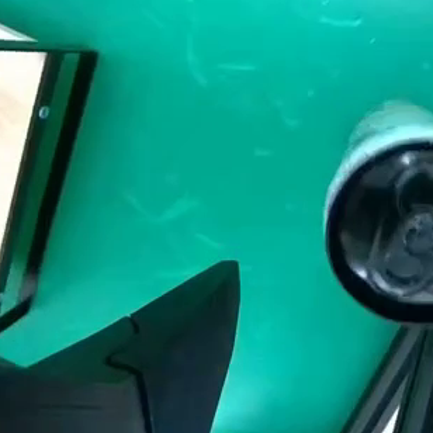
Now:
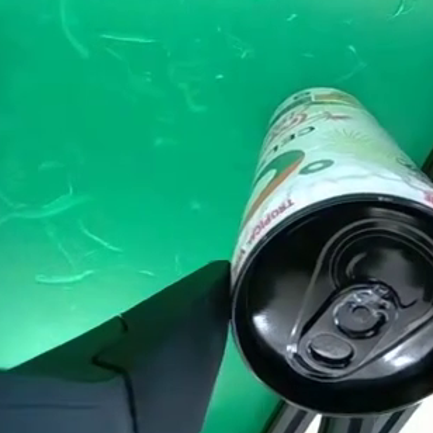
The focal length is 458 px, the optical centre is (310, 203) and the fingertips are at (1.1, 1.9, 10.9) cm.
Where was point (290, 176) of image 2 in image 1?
[363, 142]
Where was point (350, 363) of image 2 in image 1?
[419, 279]
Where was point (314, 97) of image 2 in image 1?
[387, 105]
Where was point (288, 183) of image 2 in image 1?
[362, 145]
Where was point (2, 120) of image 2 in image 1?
[138, 140]
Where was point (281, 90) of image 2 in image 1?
[362, 104]
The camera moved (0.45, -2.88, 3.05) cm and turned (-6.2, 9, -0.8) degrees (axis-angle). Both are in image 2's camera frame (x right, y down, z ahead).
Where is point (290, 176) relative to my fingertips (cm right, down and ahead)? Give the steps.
Match in image 1: (363, 142)
Lens distortion: small
Without the rotation = (363, 142) rotated by (6.2, -9, 0.8) degrees = (292, 91)
Parallax in y = 91 - 176 = -85 px
Pixels from centre = 91 - 203 = -112 px
Depth = (focal length * move down - pixels from centre * move ahead) / parallax = (458 * (-2.88) - (-112) * 3.05) / (-85) = (-1319.04 - (-341.6)) / (-85) = -977.44 / (-85) = 11.5 cm
Right of the camera = (x - centre x) * depth / focal length = (290 - 310) * 11.5 / 458 = -0.5 cm
Down from the camera = (y - centre y) * depth / focal length = (176 - 203) * 11.5 / 458 = -0.7 cm
From the fingertips = (right, down, depth) - fingertips = (-0.5, -0.7, 11.5) - (1.1, 1.9, 10.9) = (-1.6, -2.6, 0.6) cm
Is that point where the fingertips would close? no
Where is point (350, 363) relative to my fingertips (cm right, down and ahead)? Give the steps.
Match in image 1: (419, 279)
Lens distortion: small
Without the rotation = (419, 279) rotated by (6.2, -9, 0.8) degrees = (344, 228)
Parallax in y = 228 - 363 = -135 px
Pixels from centre = 228 - 203 = 25 px
Depth = (focal length * move down - pixels from centre * move ahead) / parallax = (458 * (-2.88) - 25 * 3.05) / (-135) = (-1319.04 - 76.25) / (-135) = -1395.29 / (-135) = 10.3 cm
Right of the camera = (x - centre x) * depth / focal length = (350 - 310) * 10.3 / 458 = 0.9 cm
Down from the camera = (y - centre y) * depth / focal length = (363 - 203) * 10.3 / 458 = 3.6 cm
From the fingertips = (right, down, depth) - fingertips = (0.9, 3.6, 10.3) - (1.1, 1.9, 10.9) = (-0.2, 1.7, -0.6) cm
Is that point where the fingertips would close? maybe
